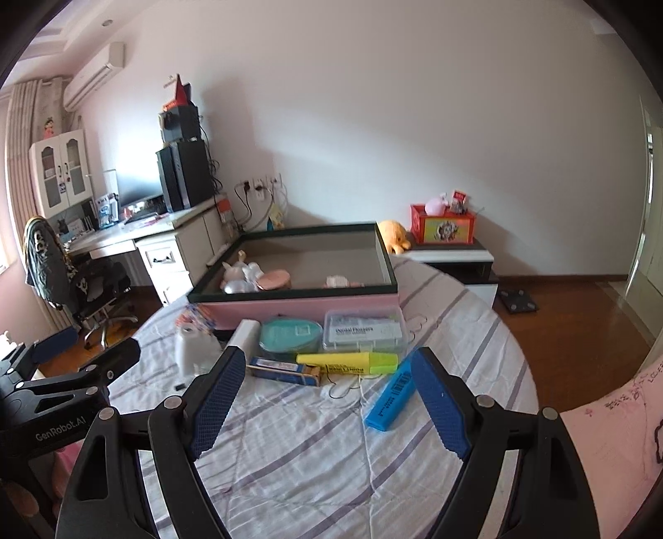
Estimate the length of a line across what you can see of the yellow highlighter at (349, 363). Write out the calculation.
Actual size: about 10.3 cm
Endpoints: (297, 363), (399, 363)
Apparent size = 399 - 297 = 102 px
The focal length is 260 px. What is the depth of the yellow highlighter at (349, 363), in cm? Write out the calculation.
Depth = focal length * actual size / apparent size = 260 * 10.3 / 102 = 26.3 cm
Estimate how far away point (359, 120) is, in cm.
115.7
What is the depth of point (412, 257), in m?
1.14
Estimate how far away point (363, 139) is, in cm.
120.8
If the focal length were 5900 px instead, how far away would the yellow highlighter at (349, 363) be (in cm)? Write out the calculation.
Depth = focal length * actual size / apparent size = 5900 * 10.3 / 102 = 595.8 cm
